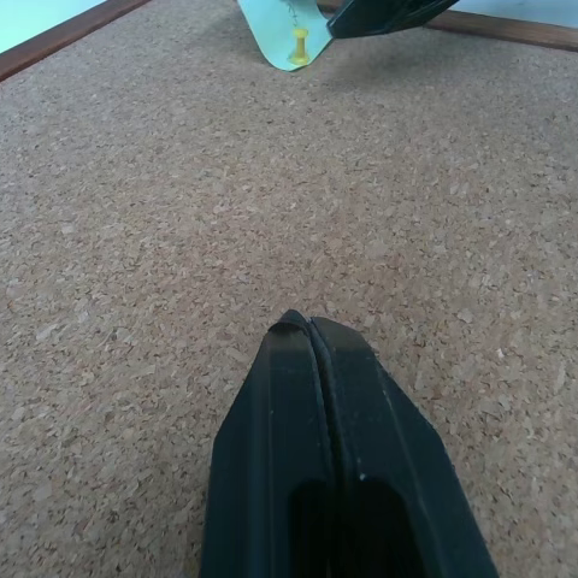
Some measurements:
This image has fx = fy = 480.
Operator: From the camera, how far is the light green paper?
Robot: roughly 20.2 centimeters
